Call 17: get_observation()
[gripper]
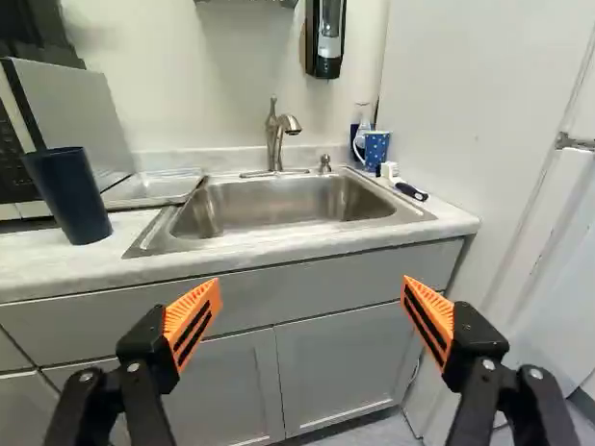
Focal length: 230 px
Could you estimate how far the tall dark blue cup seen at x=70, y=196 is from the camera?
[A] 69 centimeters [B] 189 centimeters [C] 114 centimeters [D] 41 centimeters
D
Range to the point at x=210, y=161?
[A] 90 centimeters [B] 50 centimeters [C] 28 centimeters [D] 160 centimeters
A
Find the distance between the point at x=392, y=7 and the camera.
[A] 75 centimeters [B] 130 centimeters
A
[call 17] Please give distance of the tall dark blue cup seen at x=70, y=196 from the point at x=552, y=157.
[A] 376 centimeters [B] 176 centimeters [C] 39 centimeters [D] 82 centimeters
D
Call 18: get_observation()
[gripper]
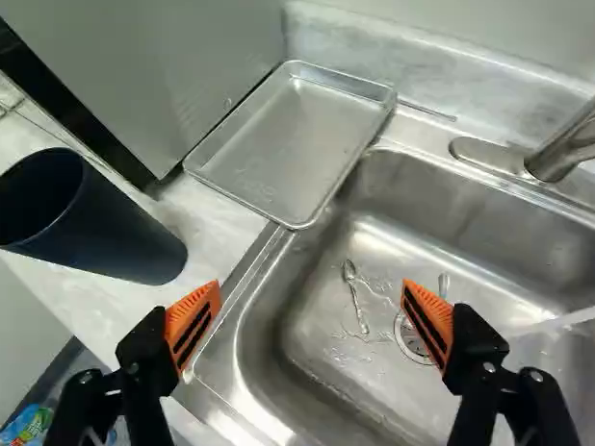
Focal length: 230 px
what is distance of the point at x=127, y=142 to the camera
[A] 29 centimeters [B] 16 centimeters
A
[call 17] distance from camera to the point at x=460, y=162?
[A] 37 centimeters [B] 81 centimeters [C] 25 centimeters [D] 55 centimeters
D
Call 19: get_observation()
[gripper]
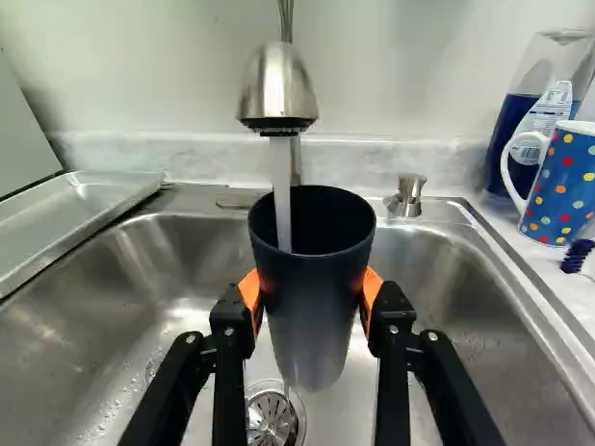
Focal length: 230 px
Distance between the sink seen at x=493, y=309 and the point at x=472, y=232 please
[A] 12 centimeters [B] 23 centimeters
A
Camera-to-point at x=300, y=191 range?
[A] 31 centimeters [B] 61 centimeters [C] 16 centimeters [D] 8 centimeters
C
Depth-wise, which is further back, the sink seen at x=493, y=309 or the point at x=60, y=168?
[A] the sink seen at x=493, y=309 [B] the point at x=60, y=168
B
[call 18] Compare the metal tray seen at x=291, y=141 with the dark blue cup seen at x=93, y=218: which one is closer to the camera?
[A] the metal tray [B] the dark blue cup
B
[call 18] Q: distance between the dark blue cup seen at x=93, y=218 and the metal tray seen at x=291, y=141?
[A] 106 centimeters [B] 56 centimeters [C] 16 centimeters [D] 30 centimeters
D
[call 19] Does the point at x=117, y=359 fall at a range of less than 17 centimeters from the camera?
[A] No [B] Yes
A
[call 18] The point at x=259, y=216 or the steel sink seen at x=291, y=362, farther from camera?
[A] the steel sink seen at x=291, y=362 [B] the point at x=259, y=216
A
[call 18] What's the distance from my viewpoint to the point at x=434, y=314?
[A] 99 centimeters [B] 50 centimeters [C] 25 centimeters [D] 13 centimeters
D
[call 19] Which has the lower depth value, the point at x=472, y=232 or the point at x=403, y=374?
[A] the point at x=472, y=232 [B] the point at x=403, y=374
B
